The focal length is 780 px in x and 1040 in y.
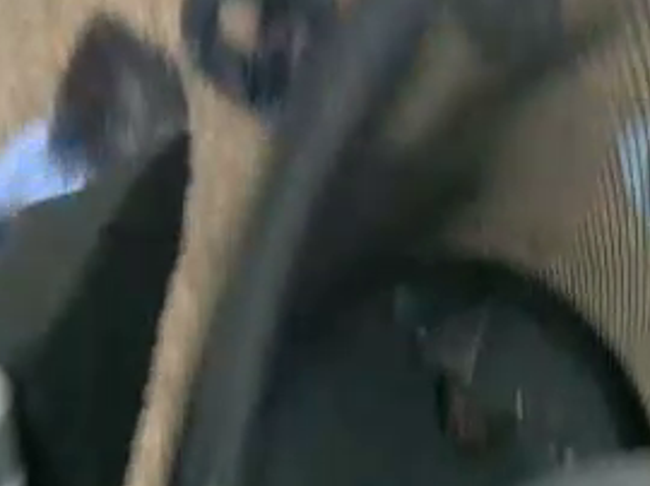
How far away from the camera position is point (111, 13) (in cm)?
35.8

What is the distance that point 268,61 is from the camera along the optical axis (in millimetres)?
367

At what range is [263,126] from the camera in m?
0.36

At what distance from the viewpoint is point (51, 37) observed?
0.35 metres

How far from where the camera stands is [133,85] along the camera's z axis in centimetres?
35.4
